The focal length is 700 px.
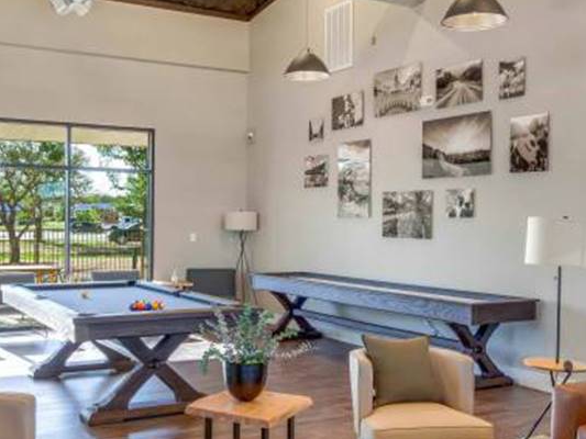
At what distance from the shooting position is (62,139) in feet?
31.0

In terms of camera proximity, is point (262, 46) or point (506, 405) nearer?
point (506, 405)

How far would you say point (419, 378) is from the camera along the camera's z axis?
13.2 feet

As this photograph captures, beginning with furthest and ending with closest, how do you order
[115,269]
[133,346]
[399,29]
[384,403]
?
[115,269] > [399,29] > [133,346] > [384,403]

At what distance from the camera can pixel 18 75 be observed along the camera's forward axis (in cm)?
899

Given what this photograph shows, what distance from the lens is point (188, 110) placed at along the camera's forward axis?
409 inches

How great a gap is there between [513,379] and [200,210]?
5.39m

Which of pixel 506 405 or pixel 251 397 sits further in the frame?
pixel 506 405

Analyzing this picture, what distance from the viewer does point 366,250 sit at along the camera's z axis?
8.40m

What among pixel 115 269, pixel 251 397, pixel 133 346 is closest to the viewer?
pixel 251 397

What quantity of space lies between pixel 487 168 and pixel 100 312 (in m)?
3.89

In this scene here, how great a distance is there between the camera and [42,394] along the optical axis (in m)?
5.72

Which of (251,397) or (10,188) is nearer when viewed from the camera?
(251,397)

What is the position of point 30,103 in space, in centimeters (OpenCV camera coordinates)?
(-352, -155, 910)

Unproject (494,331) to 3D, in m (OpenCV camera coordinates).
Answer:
(1.90, 1.08, 6.84)

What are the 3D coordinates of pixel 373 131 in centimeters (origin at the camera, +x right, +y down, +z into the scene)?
(92, -103, 828)

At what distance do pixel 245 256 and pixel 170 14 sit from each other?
12.4 feet

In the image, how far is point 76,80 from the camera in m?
9.43

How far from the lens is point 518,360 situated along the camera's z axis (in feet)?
21.8

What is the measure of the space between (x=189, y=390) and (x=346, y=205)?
3.84 meters

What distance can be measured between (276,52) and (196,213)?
2.64m

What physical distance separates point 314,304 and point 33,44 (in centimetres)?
508

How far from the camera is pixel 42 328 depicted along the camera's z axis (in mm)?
8988
